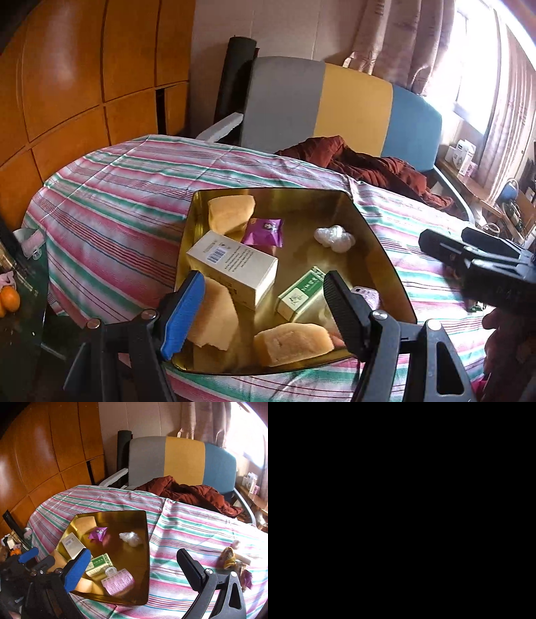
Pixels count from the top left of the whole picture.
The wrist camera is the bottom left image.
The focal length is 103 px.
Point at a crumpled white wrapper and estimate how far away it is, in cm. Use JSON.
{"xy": [130, 538], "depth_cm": 28.3}
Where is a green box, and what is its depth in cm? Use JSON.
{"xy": [99, 563], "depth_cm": 22.5}
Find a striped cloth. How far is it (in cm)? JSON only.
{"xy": [192, 519], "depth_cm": 36.4}
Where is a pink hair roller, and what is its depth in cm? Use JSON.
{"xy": [118, 582], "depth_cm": 18.3}
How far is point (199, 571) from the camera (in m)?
0.064
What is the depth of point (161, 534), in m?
0.333
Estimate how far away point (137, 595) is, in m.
0.192
